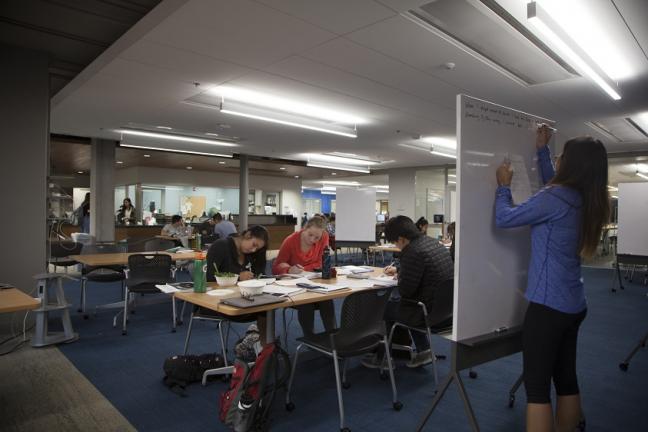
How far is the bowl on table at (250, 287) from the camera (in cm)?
275.6
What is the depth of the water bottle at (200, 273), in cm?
286.5
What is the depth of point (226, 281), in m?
3.064
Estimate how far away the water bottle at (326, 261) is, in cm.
357.0
